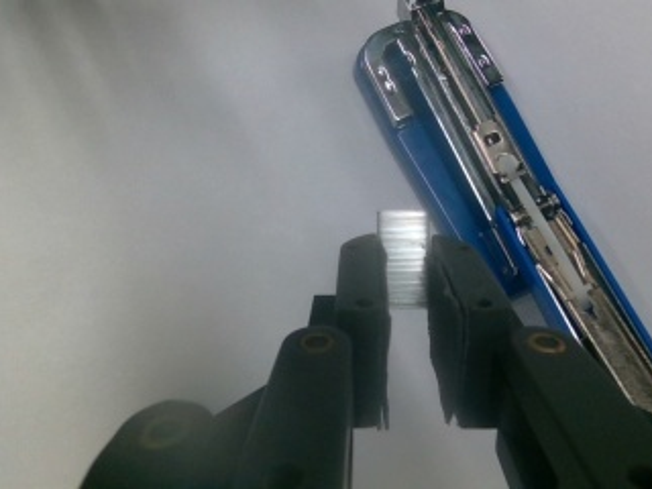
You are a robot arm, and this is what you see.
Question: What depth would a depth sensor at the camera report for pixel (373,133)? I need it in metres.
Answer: 0.202 metres

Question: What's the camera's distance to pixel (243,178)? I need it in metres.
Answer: 0.204 metres

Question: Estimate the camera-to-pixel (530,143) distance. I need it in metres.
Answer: 0.181 metres

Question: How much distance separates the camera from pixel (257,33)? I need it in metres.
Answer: 0.223 metres

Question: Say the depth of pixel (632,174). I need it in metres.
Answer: 0.182 metres

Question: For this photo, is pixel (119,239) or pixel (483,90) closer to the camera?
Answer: pixel (483,90)

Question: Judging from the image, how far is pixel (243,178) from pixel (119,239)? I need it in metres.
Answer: 0.061 metres

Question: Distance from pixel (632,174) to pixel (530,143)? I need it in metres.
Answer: 0.049 metres

